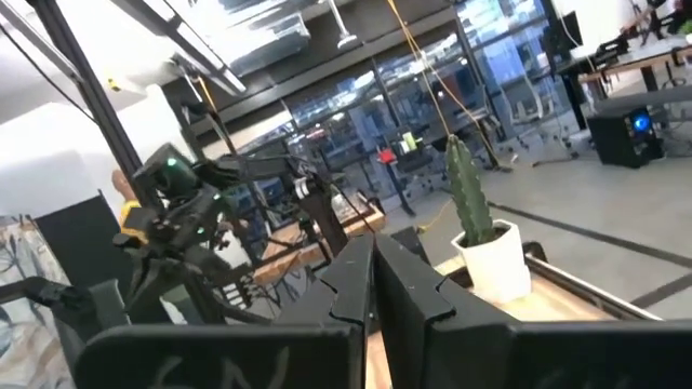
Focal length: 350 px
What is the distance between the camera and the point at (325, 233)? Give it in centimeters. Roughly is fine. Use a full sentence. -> The z-distance from the camera to the point at (325, 233) is 84 centimeters.
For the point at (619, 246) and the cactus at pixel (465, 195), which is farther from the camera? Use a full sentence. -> From the camera's viewpoint, the farther of the point at (619, 246) and the cactus at pixel (465, 195) is the point at (619, 246).
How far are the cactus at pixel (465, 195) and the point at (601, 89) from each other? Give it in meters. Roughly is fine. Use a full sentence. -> The straight-line distance between the cactus at pixel (465, 195) and the point at (601, 89) is 3.69 meters.
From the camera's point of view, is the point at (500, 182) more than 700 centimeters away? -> no
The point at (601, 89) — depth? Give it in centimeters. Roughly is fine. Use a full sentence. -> Relative to the camera, the point at (601, 89) sits at a depth of 344 centimeters.
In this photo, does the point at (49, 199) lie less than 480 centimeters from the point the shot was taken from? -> yes
